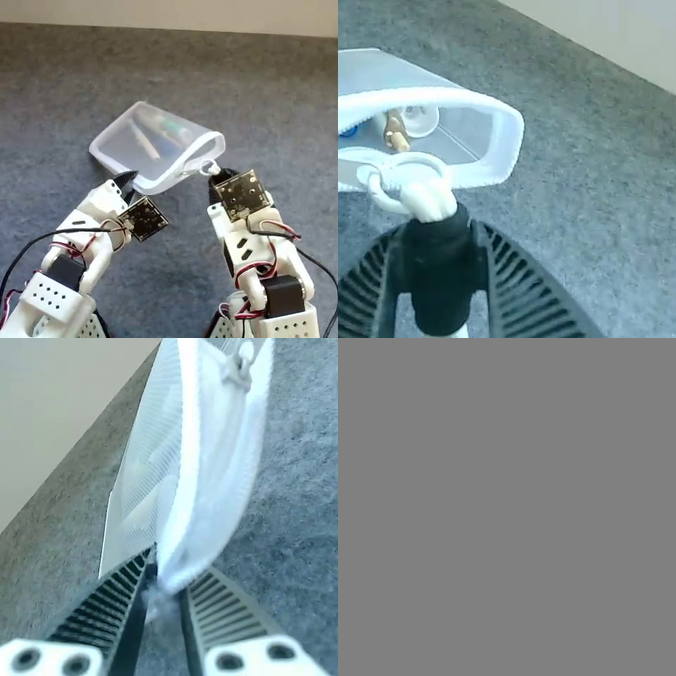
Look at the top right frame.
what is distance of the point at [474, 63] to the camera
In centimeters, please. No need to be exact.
~39 cm.
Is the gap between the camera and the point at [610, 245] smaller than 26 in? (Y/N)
Y.
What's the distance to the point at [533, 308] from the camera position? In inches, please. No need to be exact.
~4 in.
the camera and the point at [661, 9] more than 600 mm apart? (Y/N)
N.
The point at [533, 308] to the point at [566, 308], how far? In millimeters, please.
~7 mm.
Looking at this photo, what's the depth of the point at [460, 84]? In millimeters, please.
~362 mm.
